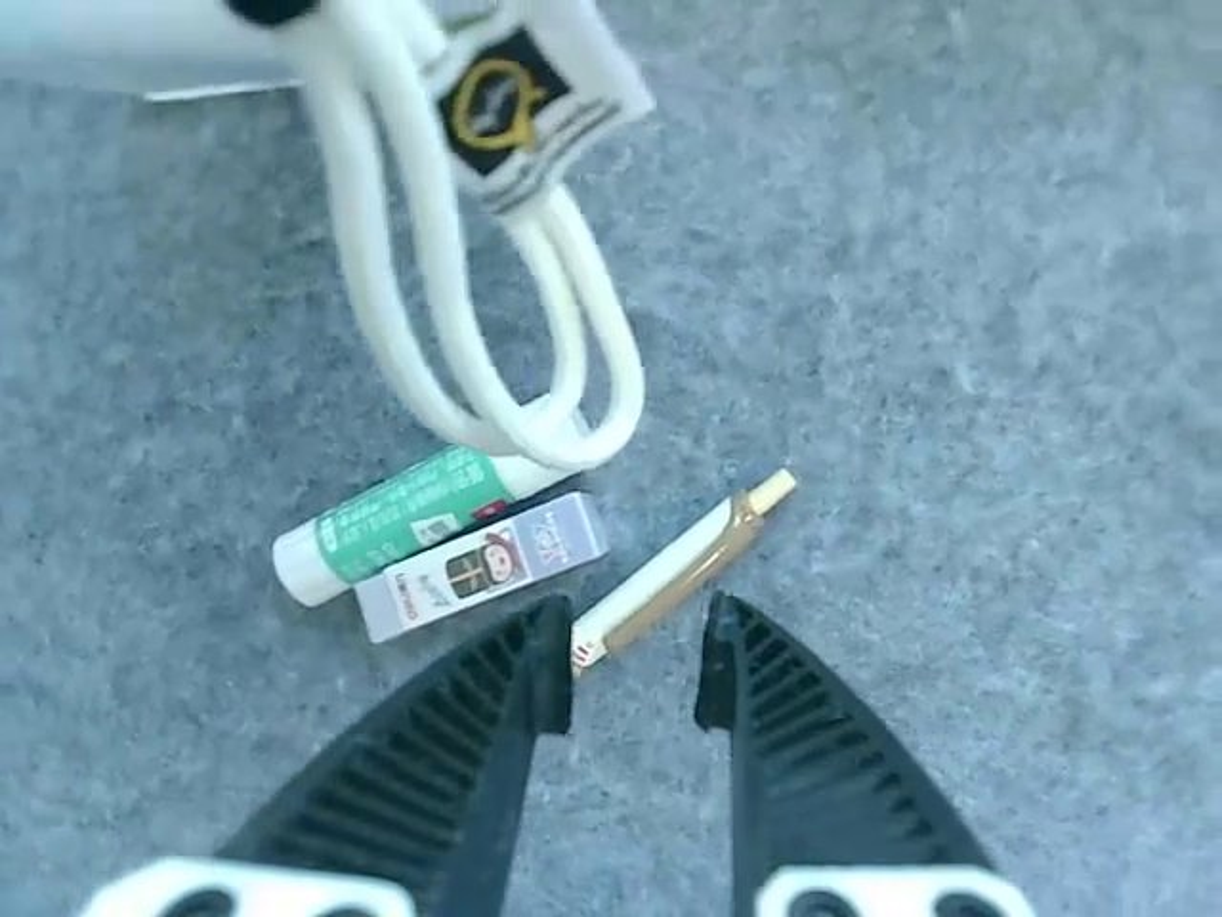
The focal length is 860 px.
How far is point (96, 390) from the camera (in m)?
0.242
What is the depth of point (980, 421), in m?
0.204
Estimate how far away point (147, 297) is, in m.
0.241
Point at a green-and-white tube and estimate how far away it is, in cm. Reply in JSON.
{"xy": [413, 514], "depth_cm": 20.7}
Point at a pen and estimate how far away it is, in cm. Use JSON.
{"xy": [678, 572], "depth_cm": 20.7}
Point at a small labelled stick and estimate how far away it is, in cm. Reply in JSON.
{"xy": [482, 568], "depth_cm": 20.6}
